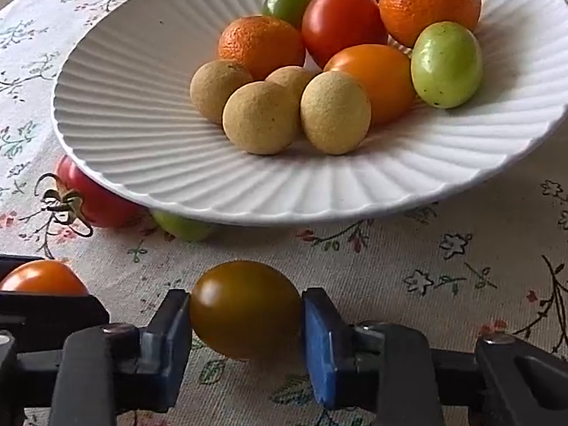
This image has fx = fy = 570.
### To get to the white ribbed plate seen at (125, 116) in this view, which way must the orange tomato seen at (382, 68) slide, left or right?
left

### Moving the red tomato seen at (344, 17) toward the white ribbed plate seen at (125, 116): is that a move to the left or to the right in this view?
left

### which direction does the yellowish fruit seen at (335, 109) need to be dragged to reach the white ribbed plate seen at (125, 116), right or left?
left

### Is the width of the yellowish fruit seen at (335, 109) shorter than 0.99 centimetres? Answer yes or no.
No.

